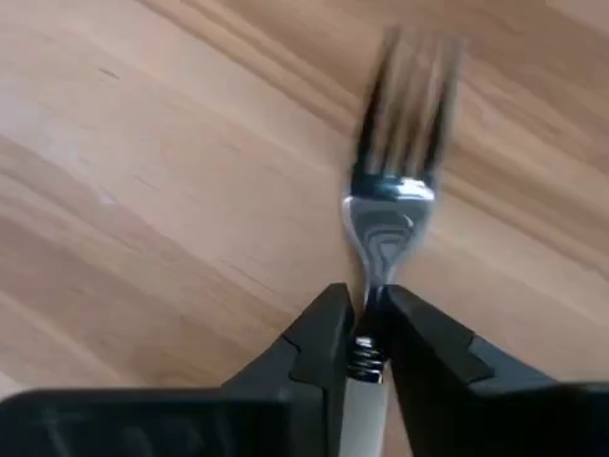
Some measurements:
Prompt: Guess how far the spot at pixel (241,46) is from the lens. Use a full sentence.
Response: The camera is separated from the spot at pixel (241,46) by 0.116m.

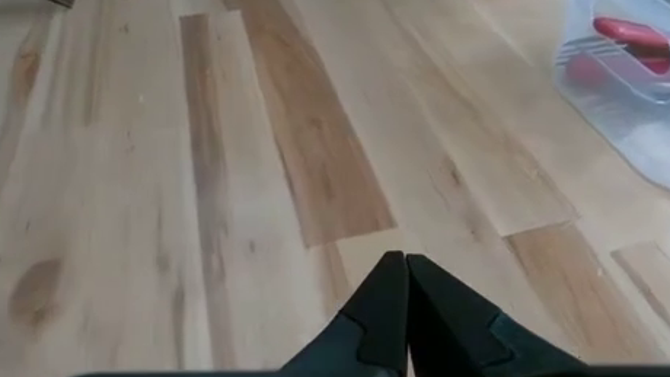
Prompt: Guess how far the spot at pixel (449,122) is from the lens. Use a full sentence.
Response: The camera is separated from the spot at pixel (449,122) by 0.273m.

